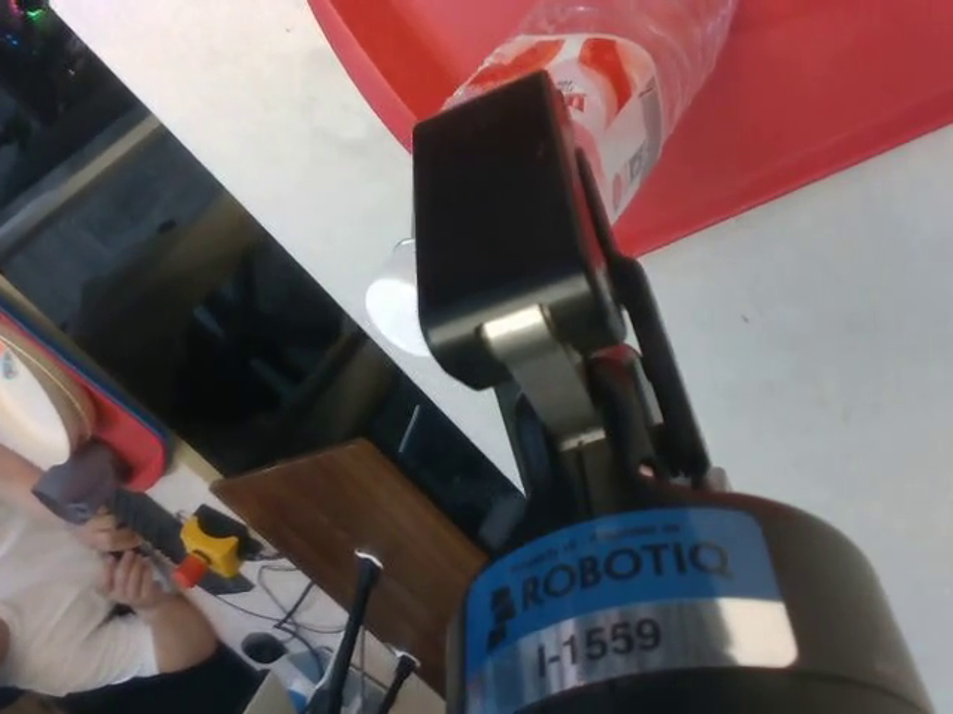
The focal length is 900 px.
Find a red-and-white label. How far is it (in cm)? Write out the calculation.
Location: (603, 75)
Edges: (503, 44), (656, 155)
Span in pixels = sqrt((656 - 503)^2 + (155 - 44)^2) = 189 px
Real span: about 6.7 cm
Depth = focal length * real span / span in pixels = 900 * 6.7 / 189 = 31.9 cm
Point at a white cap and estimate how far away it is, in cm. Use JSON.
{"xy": [389, 301], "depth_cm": 26.1}
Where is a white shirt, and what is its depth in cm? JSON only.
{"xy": [67, 646], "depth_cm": 165.1}
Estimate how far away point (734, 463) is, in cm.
60.3
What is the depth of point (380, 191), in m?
0.575
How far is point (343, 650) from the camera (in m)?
1.074
